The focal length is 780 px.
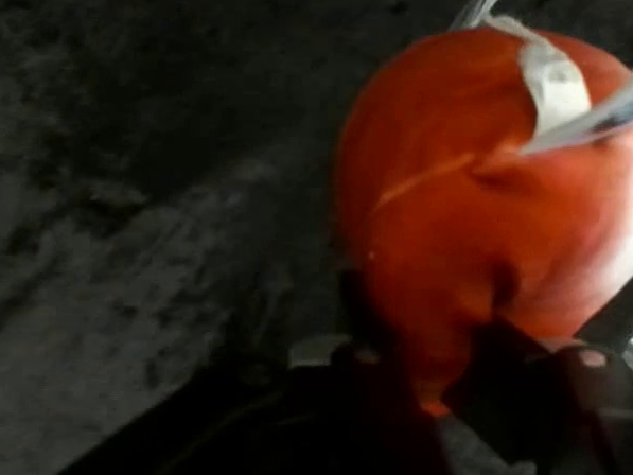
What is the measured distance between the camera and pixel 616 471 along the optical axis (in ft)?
0.31

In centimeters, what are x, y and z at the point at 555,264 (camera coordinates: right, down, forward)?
(4.4, 0.5, 14.7)

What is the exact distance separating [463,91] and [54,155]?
150 mm

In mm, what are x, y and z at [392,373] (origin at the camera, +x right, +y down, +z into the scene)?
(12, 22, 125)

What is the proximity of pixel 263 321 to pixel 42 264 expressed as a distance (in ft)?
0.26

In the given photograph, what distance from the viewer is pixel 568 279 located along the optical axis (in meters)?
0.15

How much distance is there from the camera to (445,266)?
0.14 meters

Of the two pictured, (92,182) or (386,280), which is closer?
(386,280)

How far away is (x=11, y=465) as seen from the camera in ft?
0.91

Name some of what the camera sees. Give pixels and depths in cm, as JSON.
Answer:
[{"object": "toy", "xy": [471, 180], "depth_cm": 14.1}]

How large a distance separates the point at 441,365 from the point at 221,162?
13.0cm

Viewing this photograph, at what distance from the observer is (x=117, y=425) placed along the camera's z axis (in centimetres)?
28.0

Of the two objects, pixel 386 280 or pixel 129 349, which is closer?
pixel 386 280

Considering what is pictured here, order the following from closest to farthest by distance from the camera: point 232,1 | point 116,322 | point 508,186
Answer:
point 508,186, point 232,1, point 116,322

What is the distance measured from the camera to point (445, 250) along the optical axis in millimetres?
144

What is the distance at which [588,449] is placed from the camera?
0.10 meters

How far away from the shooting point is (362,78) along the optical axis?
260 millimetres

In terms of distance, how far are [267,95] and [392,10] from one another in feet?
0.16
